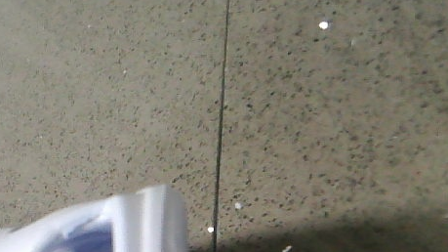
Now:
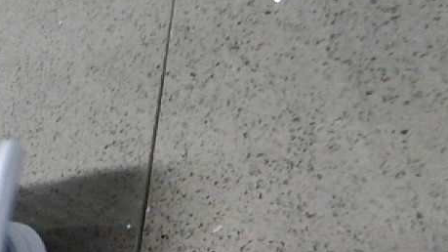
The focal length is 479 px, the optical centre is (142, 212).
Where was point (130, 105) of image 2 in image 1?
[193, 139]
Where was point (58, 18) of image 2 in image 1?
[121, 67]
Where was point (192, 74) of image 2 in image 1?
[249, 105]
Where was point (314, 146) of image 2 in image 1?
[375, 162]
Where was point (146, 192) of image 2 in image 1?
[216, 220]
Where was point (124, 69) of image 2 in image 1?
[185, 108]
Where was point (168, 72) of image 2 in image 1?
[226, 106]
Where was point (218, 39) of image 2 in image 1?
[270, 70]
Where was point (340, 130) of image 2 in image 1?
[398, 144]
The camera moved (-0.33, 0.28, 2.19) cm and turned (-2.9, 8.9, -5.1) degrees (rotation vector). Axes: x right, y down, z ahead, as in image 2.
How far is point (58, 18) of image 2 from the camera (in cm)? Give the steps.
In image 1: (121, 67)
Lens distortion: small
Without the rotation = (121, 67) rotated by (2.9, -8.9, 5.1) degrees = (59, 33)
Parallax in y = 33 - 18 = 15 px
Pixels from centre = 33 - 212 = -179 px
Depth = (focal length × move down - pixels from centre × move ahead) / parallax = (479 × 0.28 - (-179) × 2.19) / 15 = (134.12 - (-392.01)) / 15 = 526.13 / 15 = 35.1 cm
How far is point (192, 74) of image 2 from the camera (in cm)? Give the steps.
In image 1: (249, 105)
Lens distortion: small
Without the rotation = (249, 105) rotated by (2.9, -8.9, 5.1) degrees = (184, 89)
Parallax in y = 89 - 74 = 15 px
Pixels from centre = 89 - 212 = -123 px
Depth = (focal length × move down - pixels from centre × move ahead) / parallax = (479 × 0.28 - (-123) × 2.19) / 15 = (134.12 - (-269.37)) / 15 = 403.49 / 15 = 26.9 cm
